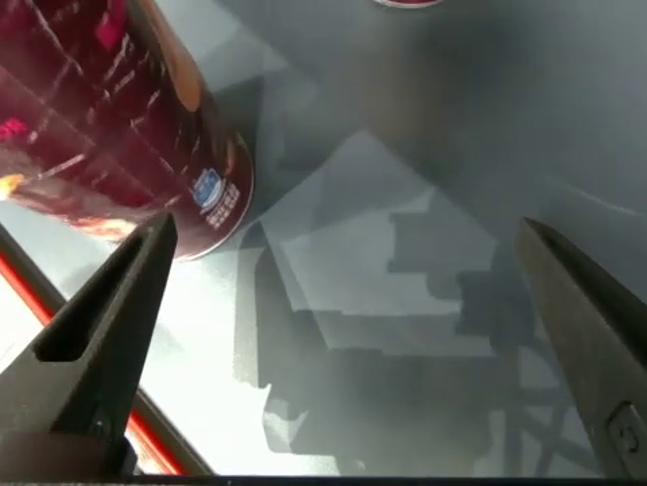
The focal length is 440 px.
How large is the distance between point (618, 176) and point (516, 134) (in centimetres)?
4.5

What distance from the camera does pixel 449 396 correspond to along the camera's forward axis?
169mm

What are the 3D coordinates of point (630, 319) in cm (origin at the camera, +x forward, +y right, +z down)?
(8.6, 6.0, 1.5)

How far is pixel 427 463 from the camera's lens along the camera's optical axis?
0.16 meters

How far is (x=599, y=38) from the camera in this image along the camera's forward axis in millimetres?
206

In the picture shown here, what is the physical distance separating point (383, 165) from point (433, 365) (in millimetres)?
86

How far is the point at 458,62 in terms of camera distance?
0.21 metres

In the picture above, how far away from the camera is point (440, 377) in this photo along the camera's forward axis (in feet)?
0.56

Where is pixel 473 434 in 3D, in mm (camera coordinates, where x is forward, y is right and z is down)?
(165, 56, 71)

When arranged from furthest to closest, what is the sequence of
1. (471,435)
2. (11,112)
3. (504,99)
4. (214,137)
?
1. (504,99)
2. (471,435)
3. (214,137)
4. (11,112)

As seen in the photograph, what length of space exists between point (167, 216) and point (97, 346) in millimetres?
48

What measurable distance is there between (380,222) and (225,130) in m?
0.07

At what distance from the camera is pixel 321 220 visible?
0.19 metres

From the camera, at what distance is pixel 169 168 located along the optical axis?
0.12m

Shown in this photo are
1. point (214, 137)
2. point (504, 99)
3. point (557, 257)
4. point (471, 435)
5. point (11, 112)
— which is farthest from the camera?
point (504, 99)

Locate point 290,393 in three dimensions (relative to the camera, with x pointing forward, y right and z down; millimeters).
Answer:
(171, -13, 58)

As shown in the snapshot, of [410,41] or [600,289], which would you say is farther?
[410,41]

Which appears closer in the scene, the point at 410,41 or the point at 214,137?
the point at 214,137

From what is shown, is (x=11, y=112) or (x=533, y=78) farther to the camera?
(x=533, y=78)

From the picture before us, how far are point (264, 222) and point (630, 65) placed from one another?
181mm

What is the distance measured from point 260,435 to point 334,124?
0.440 feet

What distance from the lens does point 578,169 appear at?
7.50 inches

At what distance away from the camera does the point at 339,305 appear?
0.587 ft
